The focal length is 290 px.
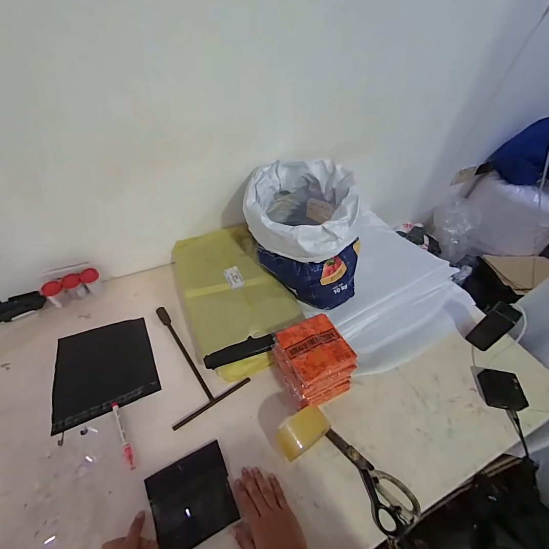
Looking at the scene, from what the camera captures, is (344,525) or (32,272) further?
(32,272)

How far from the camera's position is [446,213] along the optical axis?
4.212 feet

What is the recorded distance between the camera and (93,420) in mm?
594

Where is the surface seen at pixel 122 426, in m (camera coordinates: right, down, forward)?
(-0.305, 0.306, 0.585)

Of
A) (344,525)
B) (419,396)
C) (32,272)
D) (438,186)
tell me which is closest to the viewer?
(344,525)

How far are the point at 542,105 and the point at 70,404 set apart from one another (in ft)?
5.527

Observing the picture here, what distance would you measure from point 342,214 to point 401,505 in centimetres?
57.2

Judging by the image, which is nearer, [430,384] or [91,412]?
[91,412]

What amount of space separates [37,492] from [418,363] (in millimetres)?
807

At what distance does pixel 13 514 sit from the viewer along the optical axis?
1.598ft

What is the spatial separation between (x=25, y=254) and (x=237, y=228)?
1.775 feet

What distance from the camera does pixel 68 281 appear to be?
771mm

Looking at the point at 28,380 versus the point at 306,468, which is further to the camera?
the point at 28,380

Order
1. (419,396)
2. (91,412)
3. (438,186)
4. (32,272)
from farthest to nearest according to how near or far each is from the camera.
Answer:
(438,186) → (32,272) → (419,396) → (91,412)

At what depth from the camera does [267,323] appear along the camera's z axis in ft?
2.319

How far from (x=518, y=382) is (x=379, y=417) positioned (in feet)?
1.093

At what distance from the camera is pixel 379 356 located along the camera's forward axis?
0.714 meters

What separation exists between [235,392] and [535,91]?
137.6 cm

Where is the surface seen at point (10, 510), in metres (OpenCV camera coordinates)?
(-0.444, 0.397, 0.490)

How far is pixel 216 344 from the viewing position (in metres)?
0.666

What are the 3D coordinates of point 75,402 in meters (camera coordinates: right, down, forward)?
(-0.425, 0.273, 0.620)

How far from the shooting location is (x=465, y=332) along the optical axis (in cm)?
79.8

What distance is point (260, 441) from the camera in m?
0.586
